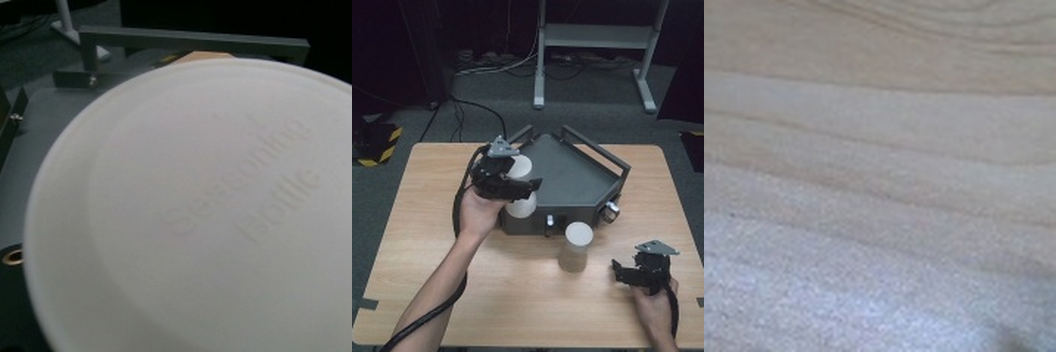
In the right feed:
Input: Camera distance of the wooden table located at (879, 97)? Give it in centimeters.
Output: 18.0 cm.
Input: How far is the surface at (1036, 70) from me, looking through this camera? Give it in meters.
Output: 0.194 m.
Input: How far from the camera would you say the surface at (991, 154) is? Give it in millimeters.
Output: 175 mm.
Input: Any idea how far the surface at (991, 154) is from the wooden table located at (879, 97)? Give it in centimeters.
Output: 3.2 cm.
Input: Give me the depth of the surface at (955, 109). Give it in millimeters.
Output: 182 mm.
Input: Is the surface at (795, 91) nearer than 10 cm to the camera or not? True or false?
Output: False.
